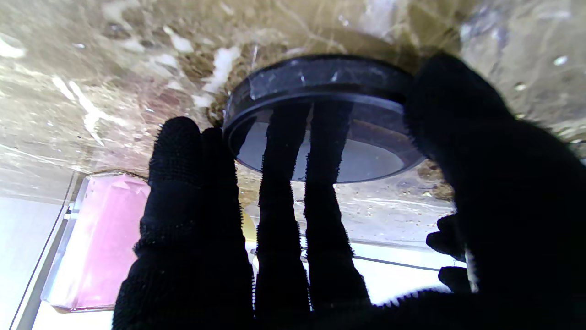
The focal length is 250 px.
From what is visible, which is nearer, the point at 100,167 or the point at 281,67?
the point at 281,67

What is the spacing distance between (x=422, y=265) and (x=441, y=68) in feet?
2.929

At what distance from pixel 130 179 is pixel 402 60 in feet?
0.718

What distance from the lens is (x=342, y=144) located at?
0.112 m

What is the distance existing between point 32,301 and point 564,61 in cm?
76.5

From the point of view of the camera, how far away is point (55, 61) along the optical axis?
0.091 meters

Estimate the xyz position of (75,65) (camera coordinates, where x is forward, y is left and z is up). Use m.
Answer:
(0.092, 0.078, 0.036)

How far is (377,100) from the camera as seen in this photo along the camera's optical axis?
3.11 inches

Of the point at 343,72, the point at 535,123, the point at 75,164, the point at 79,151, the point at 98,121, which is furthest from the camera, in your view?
the point at 75,164

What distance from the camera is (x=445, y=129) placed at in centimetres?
6.2

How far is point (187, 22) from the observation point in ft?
0.233

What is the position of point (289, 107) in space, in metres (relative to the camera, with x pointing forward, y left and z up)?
(0.087, -0.002, 0.020)

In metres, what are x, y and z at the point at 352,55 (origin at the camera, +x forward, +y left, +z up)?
(0.079, -0.021, 0.034)

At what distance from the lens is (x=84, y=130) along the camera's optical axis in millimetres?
142

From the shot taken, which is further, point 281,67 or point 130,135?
point 130,135

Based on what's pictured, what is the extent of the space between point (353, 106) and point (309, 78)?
0.018 meters

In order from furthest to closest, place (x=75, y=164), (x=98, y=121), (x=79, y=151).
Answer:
(x=75, y=164) → (x=79, y=151) → (x=98, y=121)

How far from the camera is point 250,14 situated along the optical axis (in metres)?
0.067

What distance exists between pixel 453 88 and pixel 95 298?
0.800 ft

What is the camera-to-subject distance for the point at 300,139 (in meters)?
0.109

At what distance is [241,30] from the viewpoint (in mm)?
72

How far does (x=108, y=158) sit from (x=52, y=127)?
4.3 centimetres

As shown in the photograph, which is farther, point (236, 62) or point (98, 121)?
point (98, 121)
